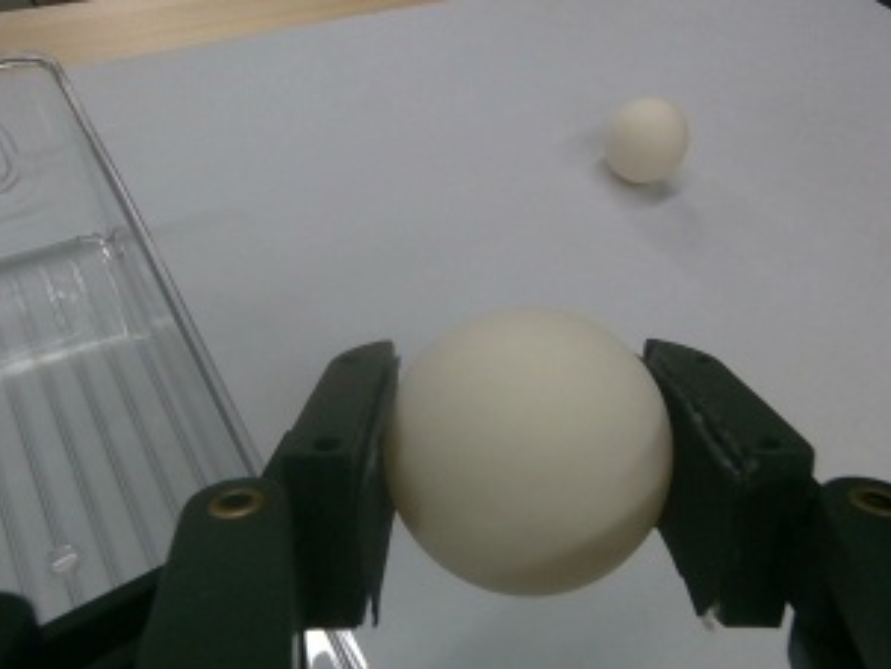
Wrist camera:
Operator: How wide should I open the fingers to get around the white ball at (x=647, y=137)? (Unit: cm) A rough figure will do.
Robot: 4
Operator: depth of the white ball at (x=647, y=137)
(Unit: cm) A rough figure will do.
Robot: 29
